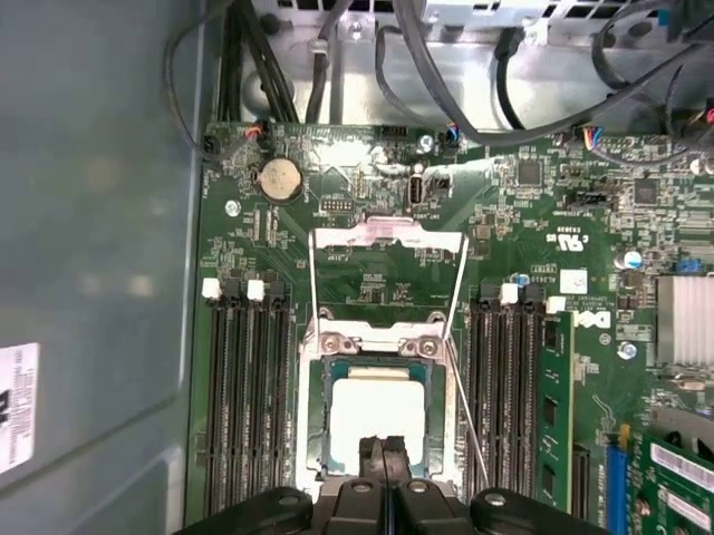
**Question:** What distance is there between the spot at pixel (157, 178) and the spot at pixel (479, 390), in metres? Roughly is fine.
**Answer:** Estimated: 0.17 m.

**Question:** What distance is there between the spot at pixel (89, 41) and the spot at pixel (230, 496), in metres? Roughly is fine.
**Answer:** Estimated: 0.19 m.

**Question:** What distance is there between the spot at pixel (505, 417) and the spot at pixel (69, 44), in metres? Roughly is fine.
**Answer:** Estimated: 0.22 m.

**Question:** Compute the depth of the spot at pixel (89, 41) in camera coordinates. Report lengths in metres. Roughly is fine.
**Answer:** Somewhere near 0.13 m.

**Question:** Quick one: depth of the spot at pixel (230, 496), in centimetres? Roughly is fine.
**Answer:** Somewhere near 21 cm.

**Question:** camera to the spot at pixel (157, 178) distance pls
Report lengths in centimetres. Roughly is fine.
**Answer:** It's about 18 cm away.

